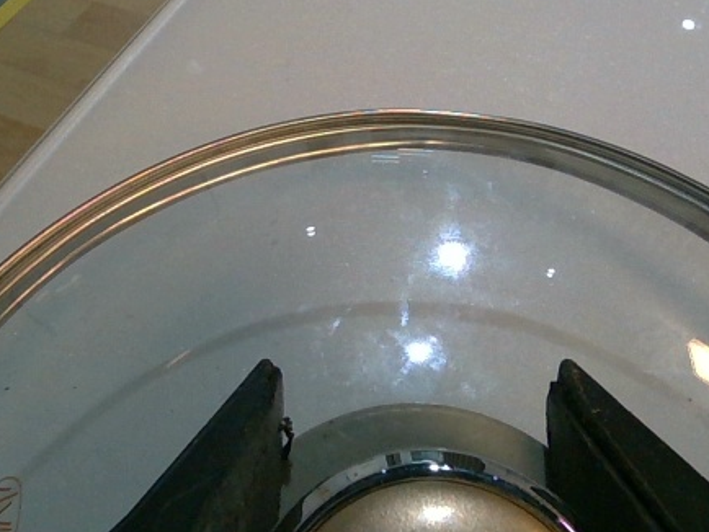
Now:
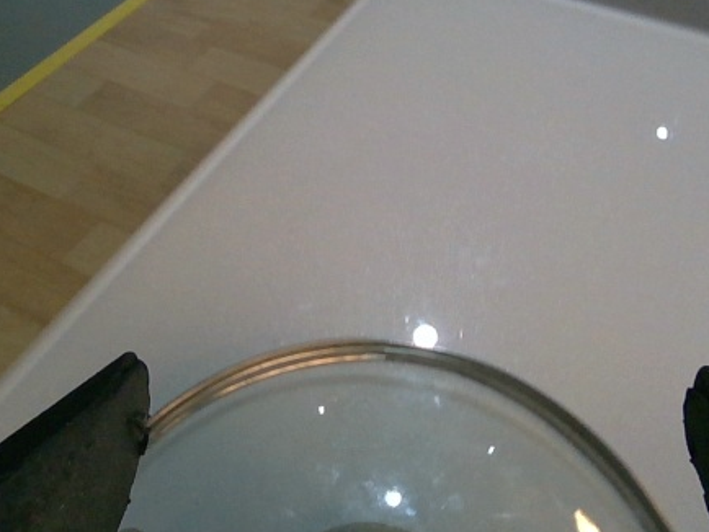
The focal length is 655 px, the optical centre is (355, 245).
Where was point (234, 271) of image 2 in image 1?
[209, 131]
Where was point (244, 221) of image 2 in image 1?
[220, 68]
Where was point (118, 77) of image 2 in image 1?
out of view
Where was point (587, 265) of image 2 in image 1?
[697, 85]
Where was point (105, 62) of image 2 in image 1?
out of view
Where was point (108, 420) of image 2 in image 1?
on the gripper
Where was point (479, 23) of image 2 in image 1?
out of view
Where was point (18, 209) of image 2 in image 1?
[12, 146]
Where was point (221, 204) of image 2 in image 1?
[188, 51]
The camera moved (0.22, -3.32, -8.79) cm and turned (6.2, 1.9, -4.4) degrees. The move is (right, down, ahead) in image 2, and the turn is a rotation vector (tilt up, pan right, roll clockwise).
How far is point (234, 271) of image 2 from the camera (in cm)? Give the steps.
Match in image 1: (209, 131)
Lens distortion: small
With the camera's turn undone = (209, 131) rotated by (-6.2, -1.9, 4.4) degrees = (195, 191)
Shift in y = 191 − 271 = -80 px
Pixels from centre = 191 − 245 = -54 px
Depth = (focal length × move down − pixels from centre × move ahead) ÷ shift = (655 × (-3.32) − (-54) × (-8.79)) ÷ (-80) = (-2174.6 − 474.66) ÷ (-80) = -2649.26 ÷ (-80) = 33.1 cm
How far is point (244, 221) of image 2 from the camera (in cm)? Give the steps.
Match in image 1: (220, 68)
Lens distortion: small
With the camera's turn undone = (220, 68) rotated by (-6.2, -1.9, 4.4) degrees = (212, 131)
Shift in y = 131 − 221 = -90 px
Pixels from centre = 131 − 245 = -114 px
Depth = (focal length × move down − pixels from centre × move ahead) ÷ shift = (655 × (-3.32) − (-114) × (-8.79)) ÷ (-90) = (-2174.6 − 1002.06) ÷ (-90) = -3176.66 ÷ (-90) = 35.3 cm
